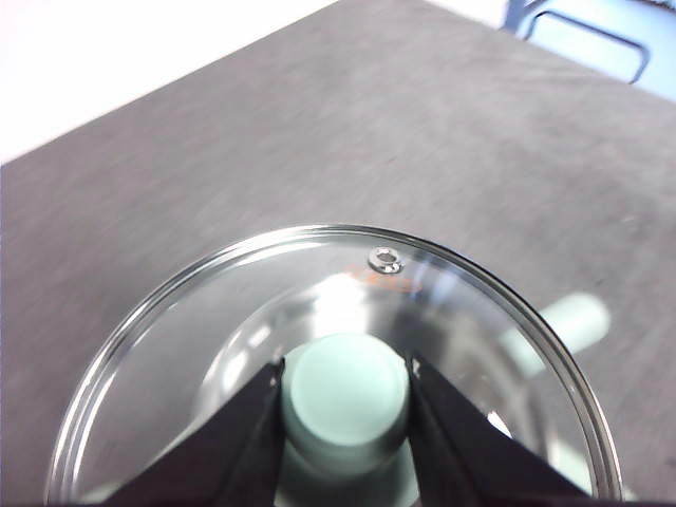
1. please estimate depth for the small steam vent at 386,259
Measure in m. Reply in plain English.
Somewhere near 0.176 metres.
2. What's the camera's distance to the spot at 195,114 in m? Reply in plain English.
Maybe 0.565 metres.
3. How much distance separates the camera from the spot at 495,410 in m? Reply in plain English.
Around 0.154 metres.
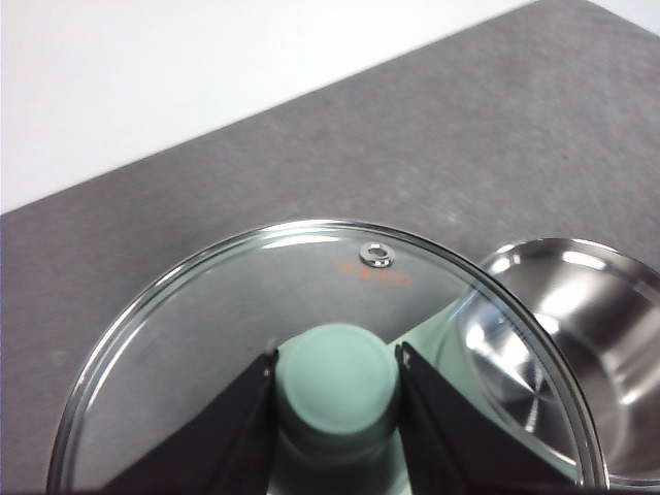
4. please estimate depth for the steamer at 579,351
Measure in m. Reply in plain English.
Somewhere near 0.373 metres.
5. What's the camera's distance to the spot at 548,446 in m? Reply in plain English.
Maybe 0.143 metres.
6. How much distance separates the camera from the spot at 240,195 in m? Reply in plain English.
Around 0.540 metres.
